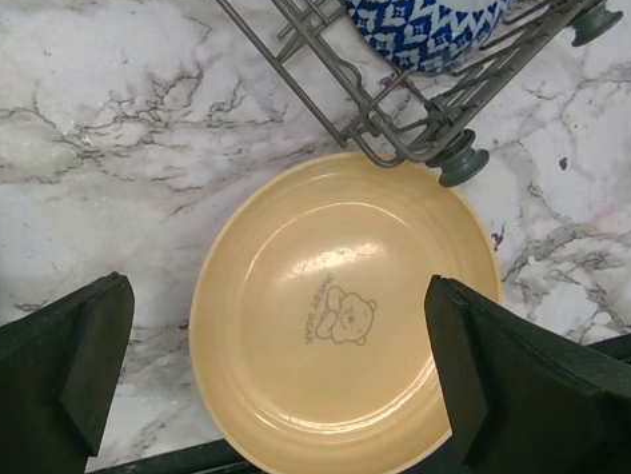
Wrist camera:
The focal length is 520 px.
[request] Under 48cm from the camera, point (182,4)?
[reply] Yes.
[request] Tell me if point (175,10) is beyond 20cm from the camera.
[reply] Yes.
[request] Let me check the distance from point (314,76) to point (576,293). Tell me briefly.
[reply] Roughly 25.6cm.
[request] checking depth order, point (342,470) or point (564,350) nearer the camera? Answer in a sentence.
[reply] The nearer one is point (564,350).
